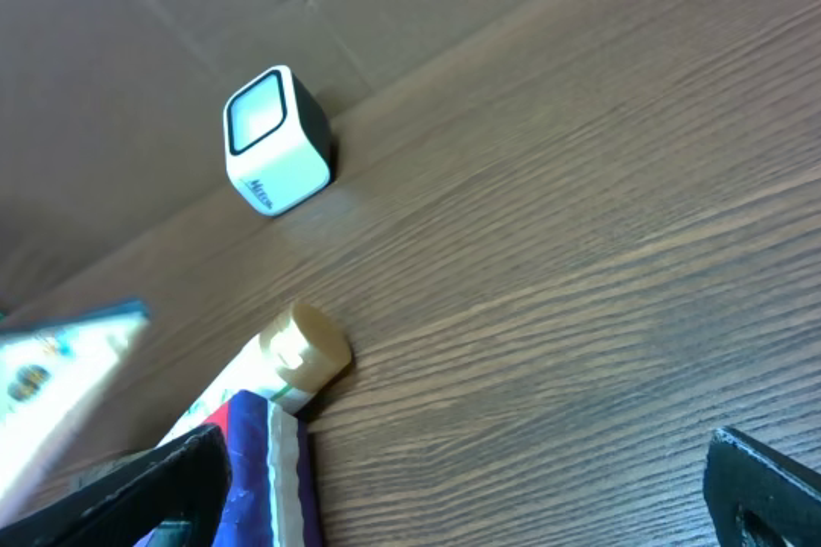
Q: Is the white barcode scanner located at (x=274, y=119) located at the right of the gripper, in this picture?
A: No.
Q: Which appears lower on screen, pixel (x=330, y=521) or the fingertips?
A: Pixel (x=330, y=521).
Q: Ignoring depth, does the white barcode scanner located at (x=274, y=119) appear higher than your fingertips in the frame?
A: Yes.
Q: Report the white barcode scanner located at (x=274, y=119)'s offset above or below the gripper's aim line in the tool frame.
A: 1.0 centimeters up.
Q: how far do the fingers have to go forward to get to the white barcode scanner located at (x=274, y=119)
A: About 40.8 centimeters.
